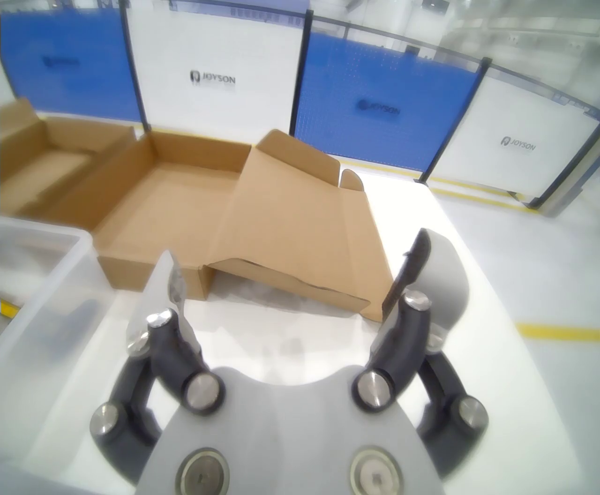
How do the spot at [72, 220] and the spot at [190, 81] compare, which is closer to the camera?
Answer: The spot at [72, 220].
The spot at [508, 169] and the spot at [59, 81]: which one is nearer to the camera?
Answer: The spot at [59, 81].
How far is the spot at [165, 59] from me, looking through this camera?
Answer: Approx. 6.2 ft.
Which of the spot at [438, 168] and the spot at [360, 121] is the camera farther from?
Answer: The spot at [438, 168].
I need the actual distance from the spot at [59, 81] to the spot at [360, 121], not the on-screen one.
Answer: Approx. 9.8 ft.
